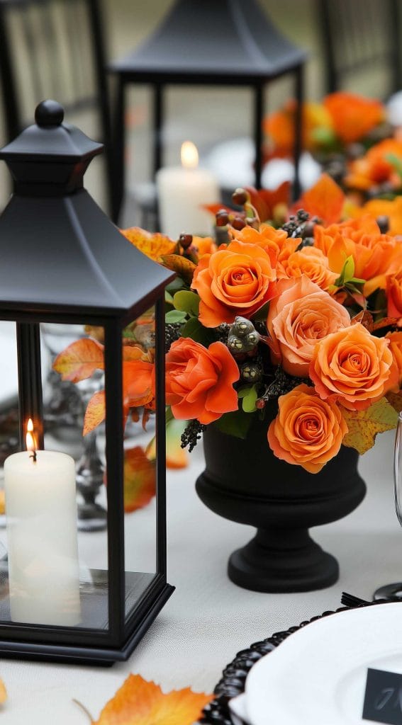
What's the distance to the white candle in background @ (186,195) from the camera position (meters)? about 2.222 meters
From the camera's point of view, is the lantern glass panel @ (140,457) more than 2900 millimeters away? nope
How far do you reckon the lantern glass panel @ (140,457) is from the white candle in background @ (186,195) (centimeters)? about 95.6 centimeters
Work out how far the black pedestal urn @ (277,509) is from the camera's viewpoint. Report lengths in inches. about 55.3 inches
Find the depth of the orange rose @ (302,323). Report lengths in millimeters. about 1333 millimeters
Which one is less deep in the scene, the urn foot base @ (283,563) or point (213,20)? the urn foot base @ (283,563)
